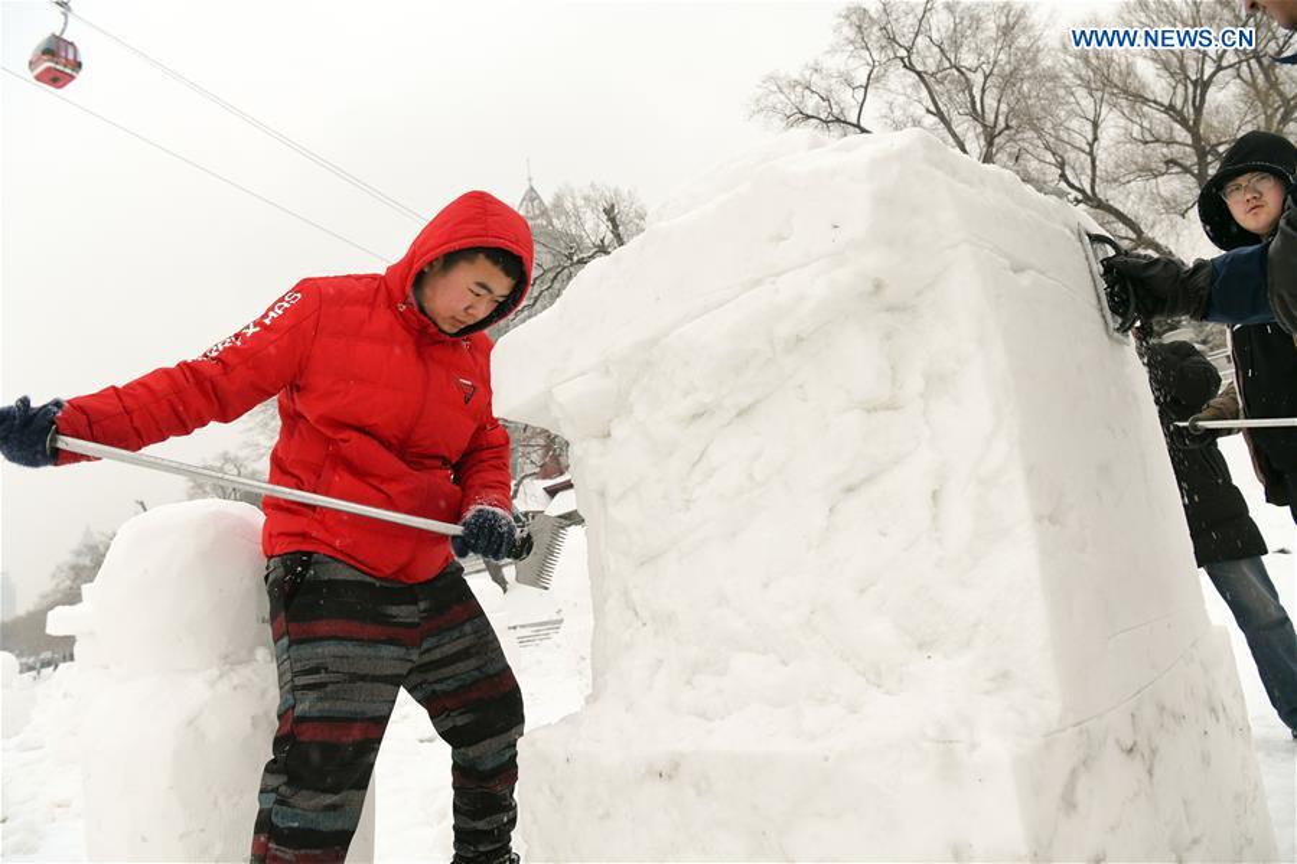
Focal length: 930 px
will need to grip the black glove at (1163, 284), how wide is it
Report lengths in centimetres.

12.9 centimetres

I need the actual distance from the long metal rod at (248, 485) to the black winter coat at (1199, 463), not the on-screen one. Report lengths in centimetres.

279.4 centimetres

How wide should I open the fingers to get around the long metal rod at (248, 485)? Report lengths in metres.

0.022 metres

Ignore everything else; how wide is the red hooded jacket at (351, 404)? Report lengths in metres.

0.673 metres

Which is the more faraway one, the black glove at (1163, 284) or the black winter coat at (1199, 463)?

the black winter coat

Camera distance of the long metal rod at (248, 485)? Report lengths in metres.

1.804 metres

